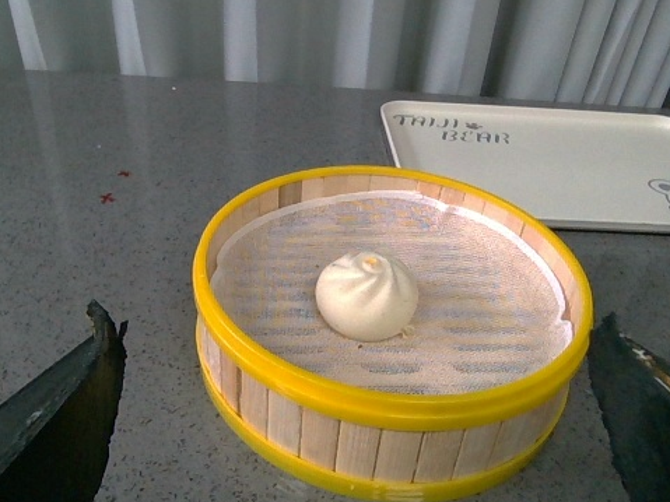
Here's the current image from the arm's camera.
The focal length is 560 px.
the surface at (x=495, y=46) behind the surface at (x=211, y=256) (depth):
442 mm
the surface at (x=157, y=200) camera depth:
466 mm
the surface at (x=495, y=46) to the surface at (x=430, y=120) dist:
180 mm
the surface at (x=31, y=79) camera distance:
701 mm
direct distance the surface at (x=211, y=256)–the surface at (x=157, y=200):
171 mm
